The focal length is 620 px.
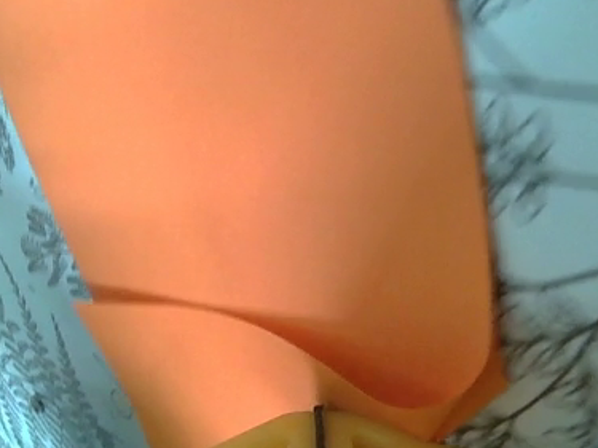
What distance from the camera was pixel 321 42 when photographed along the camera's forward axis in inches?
2.60

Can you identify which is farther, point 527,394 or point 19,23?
point 19,23

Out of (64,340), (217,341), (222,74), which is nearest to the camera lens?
(222,74)

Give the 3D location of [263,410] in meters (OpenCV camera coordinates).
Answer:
(-0.006, 0.031, 0.104)

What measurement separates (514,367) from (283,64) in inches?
1.66

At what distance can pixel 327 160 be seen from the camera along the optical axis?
0.072 m

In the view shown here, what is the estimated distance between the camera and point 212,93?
8.0 centimetres

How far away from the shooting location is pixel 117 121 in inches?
3.87

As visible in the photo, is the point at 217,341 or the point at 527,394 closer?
the point at 527,394

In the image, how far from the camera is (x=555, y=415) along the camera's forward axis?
0.215 ft

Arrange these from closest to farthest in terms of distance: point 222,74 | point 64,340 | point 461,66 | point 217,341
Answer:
point 461,66 < point 222,74 < point 217,341 < point 64,340

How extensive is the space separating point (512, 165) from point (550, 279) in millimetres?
12

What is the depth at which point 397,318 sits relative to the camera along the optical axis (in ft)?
0.242

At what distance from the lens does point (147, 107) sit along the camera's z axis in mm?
91

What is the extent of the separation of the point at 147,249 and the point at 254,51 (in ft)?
0.158

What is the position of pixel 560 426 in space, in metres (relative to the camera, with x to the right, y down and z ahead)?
(0.028, 0.021, 0.065)

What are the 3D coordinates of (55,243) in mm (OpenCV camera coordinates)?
(-56, 4, 143)

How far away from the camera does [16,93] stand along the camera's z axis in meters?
0.119

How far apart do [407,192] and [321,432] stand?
1.37 inches

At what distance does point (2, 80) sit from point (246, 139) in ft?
0.224

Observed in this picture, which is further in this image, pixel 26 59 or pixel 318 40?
pixel 26 59

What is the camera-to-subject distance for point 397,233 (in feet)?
0.227

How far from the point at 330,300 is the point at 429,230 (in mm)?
20
